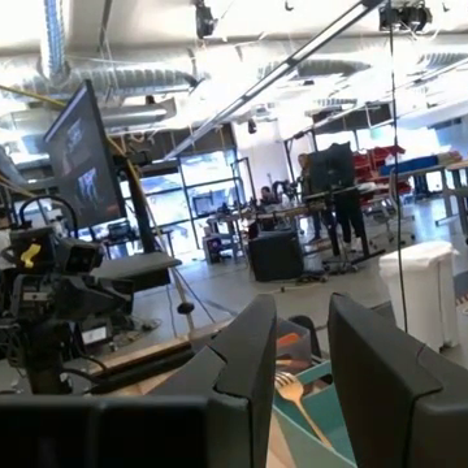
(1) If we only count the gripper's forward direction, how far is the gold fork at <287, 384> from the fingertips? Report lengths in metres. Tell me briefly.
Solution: The gold fork at <287, 384>: 0.263 m.
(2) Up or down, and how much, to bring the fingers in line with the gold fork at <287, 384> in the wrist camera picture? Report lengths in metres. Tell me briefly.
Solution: Target offset 0.246 m down.
